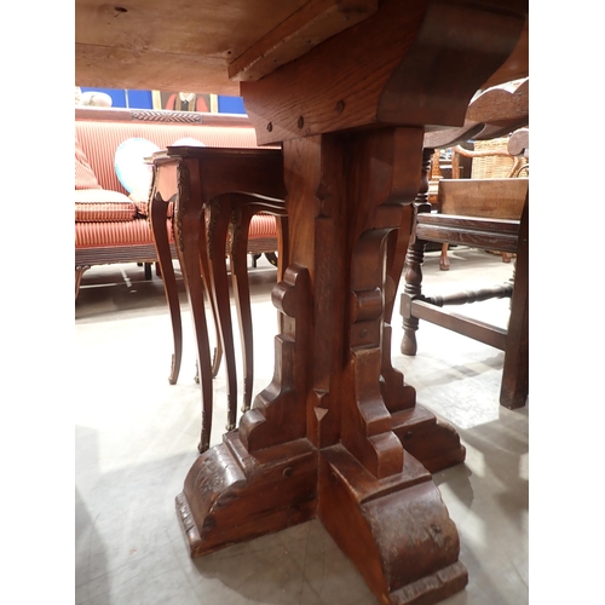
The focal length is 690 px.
Q: Guess the length of the wooden furniture leg at (x=194, y=280). Report lengths in metres. Number only.
A: 0.54
Q: How far away from the viewer does the wooden furniture leg at (x=194, y=280) sit, in metres? Number only.
A: 1.36
Q: How far into the scene is the wooden chair at (x=488, y=231), counting from the camera, in metres? Number only.
A: 1.56
